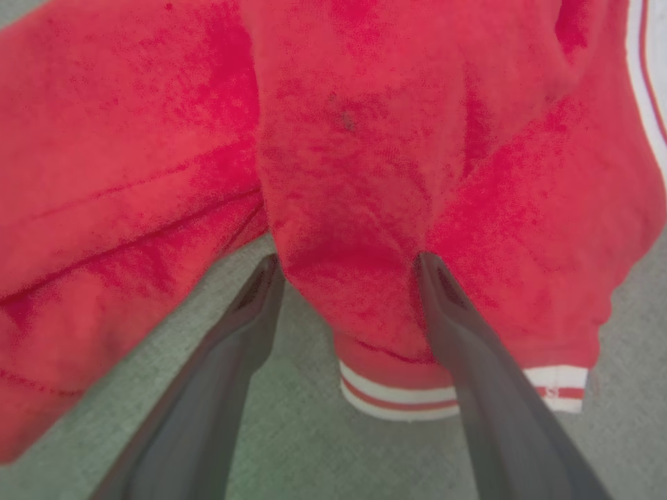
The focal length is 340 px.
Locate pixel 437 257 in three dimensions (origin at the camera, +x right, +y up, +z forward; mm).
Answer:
(29, -2, 93)

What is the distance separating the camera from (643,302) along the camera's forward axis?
0.122 metres

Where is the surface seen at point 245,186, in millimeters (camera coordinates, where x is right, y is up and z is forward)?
(-25, 18, 98)

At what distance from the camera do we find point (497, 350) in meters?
0.066

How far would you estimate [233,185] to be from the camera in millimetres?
97

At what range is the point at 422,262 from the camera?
0.304ft

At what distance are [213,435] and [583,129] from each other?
0.449ft

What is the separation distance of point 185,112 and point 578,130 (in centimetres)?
12.5

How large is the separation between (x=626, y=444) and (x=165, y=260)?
16.7 cm

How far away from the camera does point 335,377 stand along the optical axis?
0.330 feet

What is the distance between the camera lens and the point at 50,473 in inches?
3.47

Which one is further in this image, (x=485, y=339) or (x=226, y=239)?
(x=226, y=239)

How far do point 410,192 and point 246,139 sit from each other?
49 mm

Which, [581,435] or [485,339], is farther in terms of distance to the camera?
[581,435]

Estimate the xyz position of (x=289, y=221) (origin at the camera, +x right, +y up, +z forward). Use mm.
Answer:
(-11, 7, 91)

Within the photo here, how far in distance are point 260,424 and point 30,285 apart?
6.9 centimetres

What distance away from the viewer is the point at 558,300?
102 millimetres

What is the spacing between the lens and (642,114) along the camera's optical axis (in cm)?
11.0

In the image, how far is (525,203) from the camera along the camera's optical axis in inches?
4.05

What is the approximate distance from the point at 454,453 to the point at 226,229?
95mm

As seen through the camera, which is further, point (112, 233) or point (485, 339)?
point (112, 233)
